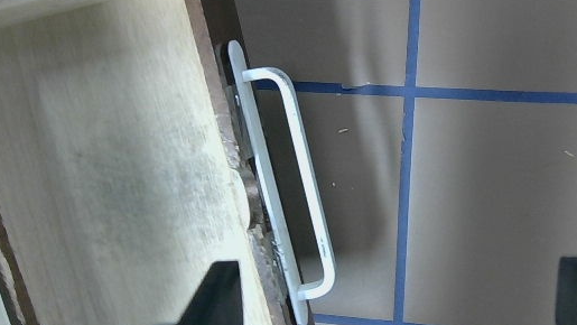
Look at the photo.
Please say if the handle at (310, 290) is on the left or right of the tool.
left

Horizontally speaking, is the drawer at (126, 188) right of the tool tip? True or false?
false

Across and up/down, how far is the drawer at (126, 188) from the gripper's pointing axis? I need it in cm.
19.5 centimetres to the left and 4.5 centimetres down

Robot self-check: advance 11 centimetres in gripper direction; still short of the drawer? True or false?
true

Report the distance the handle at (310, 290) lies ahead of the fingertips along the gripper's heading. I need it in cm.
18.7 centimetres

